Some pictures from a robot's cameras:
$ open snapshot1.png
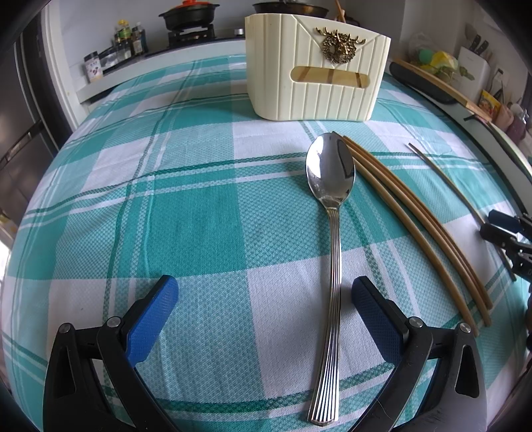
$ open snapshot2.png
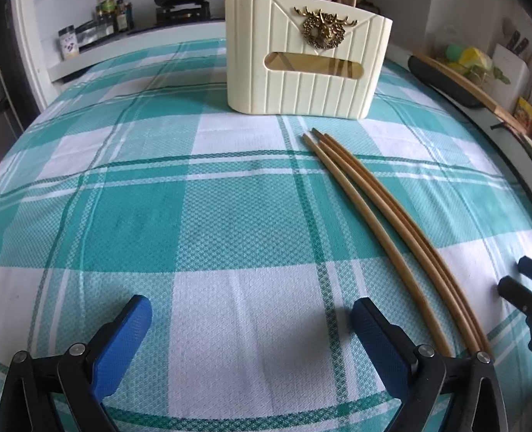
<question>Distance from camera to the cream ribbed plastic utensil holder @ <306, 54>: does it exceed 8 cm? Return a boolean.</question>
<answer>true</answer>
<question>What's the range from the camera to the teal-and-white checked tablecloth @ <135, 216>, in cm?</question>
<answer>13.7</answer>
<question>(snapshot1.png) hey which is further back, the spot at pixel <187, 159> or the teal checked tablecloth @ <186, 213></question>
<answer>spot at pixel <187, 159></answer>
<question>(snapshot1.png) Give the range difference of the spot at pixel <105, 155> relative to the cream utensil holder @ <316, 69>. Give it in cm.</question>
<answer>2.6</answer>
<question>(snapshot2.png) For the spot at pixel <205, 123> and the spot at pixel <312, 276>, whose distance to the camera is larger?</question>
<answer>spot at pixel <205, 123></answer>
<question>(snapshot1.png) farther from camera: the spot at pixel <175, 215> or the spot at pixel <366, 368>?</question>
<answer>spot at pixel <175, 215></answer>
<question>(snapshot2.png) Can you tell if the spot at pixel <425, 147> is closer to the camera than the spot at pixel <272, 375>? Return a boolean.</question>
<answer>false</answer>
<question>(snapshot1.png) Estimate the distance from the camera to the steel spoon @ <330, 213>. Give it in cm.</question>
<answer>13.7</answer>
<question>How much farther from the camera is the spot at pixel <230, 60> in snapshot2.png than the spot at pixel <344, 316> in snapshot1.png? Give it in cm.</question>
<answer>9.0</answer>
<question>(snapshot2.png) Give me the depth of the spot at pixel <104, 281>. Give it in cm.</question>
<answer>10.7</answer>
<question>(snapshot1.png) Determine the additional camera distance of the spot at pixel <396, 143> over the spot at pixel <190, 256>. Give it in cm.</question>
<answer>8.3</answer>
